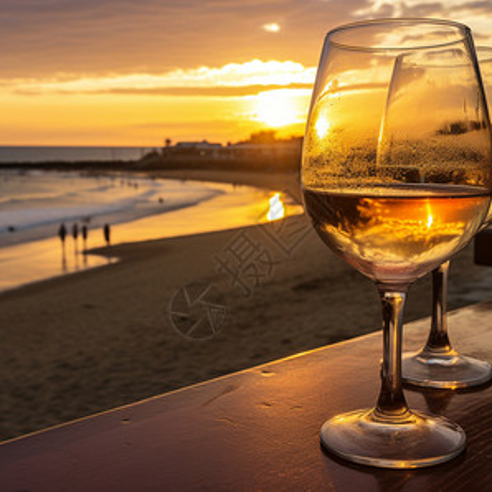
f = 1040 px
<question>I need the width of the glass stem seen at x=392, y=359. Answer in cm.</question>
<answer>Approximately 0.9 cm.</answer>
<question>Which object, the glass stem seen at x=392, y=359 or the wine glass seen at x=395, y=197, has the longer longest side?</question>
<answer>The wine glass.</answer>
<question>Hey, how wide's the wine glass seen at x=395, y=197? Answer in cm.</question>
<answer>Approximately 8.3 cm.</answer>
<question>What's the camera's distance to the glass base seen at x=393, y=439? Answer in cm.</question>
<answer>Approximately 47.4 cm.</answer>
